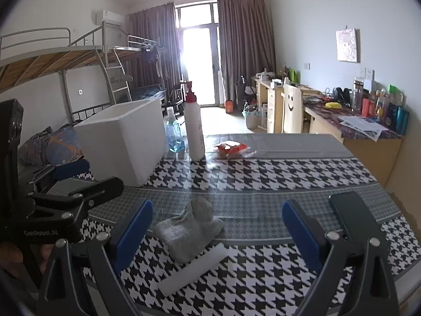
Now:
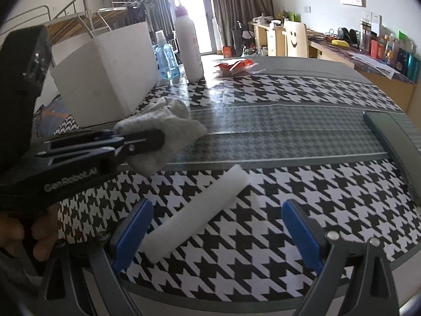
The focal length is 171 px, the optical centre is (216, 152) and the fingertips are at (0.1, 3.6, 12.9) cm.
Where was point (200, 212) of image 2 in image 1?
[196, 270]
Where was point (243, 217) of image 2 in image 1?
[222, 275]
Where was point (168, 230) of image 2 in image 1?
[175, 279]
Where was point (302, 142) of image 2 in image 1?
[270, 227]
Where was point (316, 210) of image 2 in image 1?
[269, 274]
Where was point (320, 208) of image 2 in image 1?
[272, 273]
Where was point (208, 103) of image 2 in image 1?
[206, 187]
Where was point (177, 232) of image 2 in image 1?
[181, 280]
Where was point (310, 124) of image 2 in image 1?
[280, 212]
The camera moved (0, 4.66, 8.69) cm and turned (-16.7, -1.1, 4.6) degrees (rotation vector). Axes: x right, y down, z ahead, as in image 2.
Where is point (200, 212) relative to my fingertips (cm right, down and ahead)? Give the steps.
In image 1: (196, 270)
Lens distortion: too large to triangulate
Estimated depth ≈ 12.5 cm
Right of the camera ≈ -1.2 cm
Down from the camera ≈ 4.6 cm
From the fingertips = (right, down, depth) − fingertips = (-1.2, 4.6, 12.5) − (0.1, 3.6, 12.9) = (-1.3, 1.0, -0.4) cm
Between the fingers? yes
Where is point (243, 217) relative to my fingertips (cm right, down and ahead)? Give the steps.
In image 1: (222, 275)
Lens distortion: too large to triangulate
Estimated depth ≈ 12.4 cm
Right of the camera ≈ 2.1 cm
Down from the camera ≈ 5.0 cm
From the fingertips = (right, down, depth) − fingertips = (2.1, 5.0, 12.4) − (0.1, 3.6, 12.9) = (2.0, 1.4, -0.5) cm
Between the fingers? maybe
